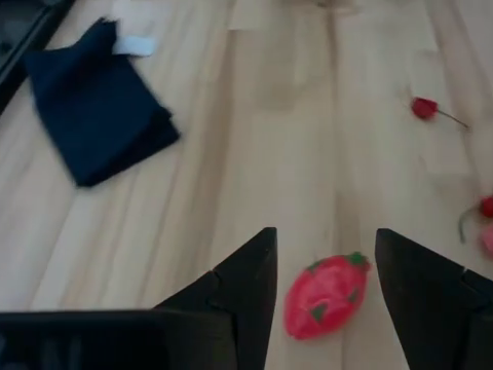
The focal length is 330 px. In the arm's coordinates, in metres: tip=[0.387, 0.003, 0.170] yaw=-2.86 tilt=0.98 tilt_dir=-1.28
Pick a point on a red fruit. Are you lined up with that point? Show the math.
Red fruit: at (326, 296)
Where the gripper would land if lowered straight down: (314, 349)
Gap right in the picture: about 0.008 m
Gap up in the picture: about 0.024 m
Picture right, in the arm's axes = (cos(yaw), sin(yaw)) = (cos(-2.86), sin(-2.86)) = (-0.961, -0.278)
Picture up, in the arm's axes = (-sin(yaw), cos(yaw)) = (0.278, -0.961)
Move = gap right * picture right + gap up * picture up = 0.008 * (-0.961, -0.278) + 0.024 * (0.278, -0.961) = (-0.001, -0.025) m
Target = tip + move = (0.387, 0.003) + (-0.001, -0.025) = (0.386, -0.022) m
Length of the move = sqrt((-0.001)^2 + (-0.025)^2) = 0.025 m
Lined up (within 0.02 m)? 0.025 >= 0.02, so no
